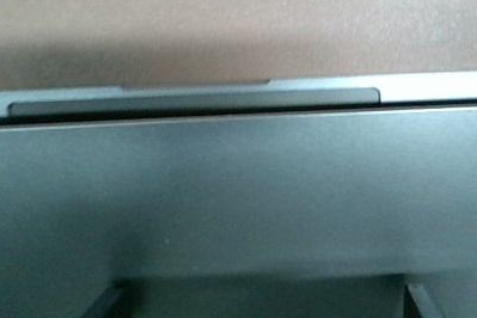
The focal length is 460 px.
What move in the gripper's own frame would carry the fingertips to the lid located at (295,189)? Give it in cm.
0.9 to the right, 4.3 up and 1.6 back
